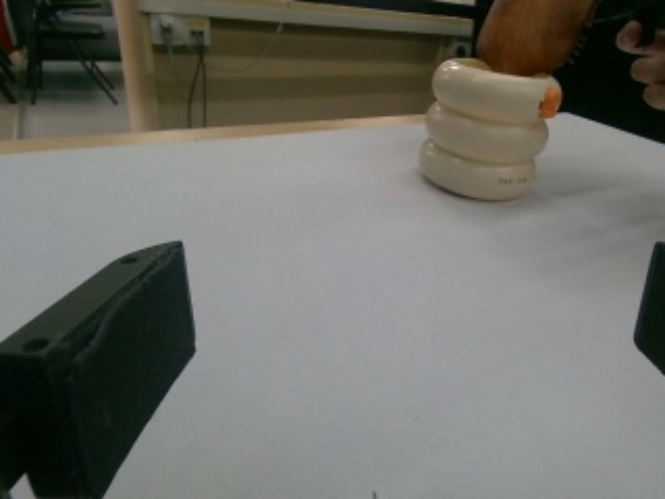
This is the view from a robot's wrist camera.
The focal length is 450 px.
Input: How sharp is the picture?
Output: It is a little soft and grainy, but the main things can be made out.
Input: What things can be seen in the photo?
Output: Cream ringed container, brown wooden object, white table, black gripper jaws, part of a hand, wall sockets, cables, chairs
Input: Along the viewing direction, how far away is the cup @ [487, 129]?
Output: roughly 33.6 centimetres
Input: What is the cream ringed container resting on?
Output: The white table
